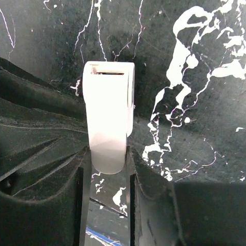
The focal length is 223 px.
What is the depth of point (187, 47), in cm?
13.8
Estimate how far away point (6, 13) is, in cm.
16.9
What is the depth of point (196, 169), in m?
0.185
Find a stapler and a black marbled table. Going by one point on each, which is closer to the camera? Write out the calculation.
Stapler: pixel (107, 113), depth ≈ 12.3 cm
Black marbled table: pixel (220, 128), depth ≈ 15.9 cm
Depths: 12.3 < 15.9
Closer to the camera: stapler
